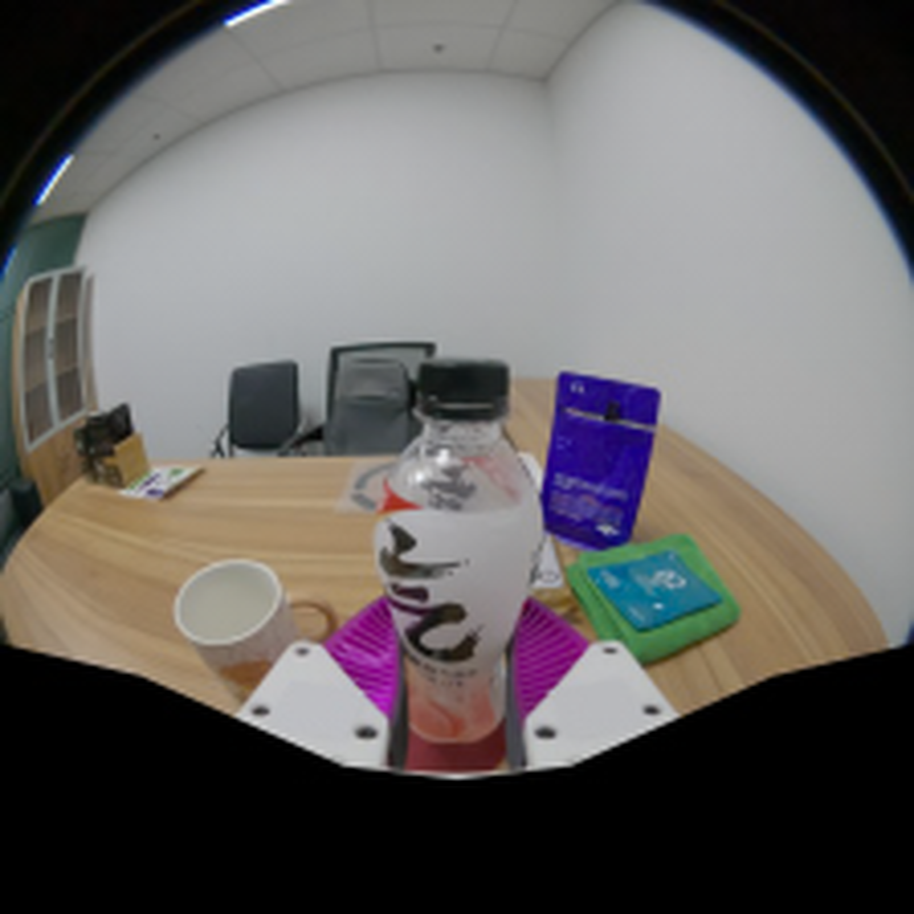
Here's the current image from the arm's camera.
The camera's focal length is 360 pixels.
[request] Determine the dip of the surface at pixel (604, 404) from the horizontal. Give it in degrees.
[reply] 85
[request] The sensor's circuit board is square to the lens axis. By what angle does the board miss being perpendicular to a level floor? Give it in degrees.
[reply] 23
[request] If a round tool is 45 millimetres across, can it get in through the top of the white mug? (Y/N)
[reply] Y
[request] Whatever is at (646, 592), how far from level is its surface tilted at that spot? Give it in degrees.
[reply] 4
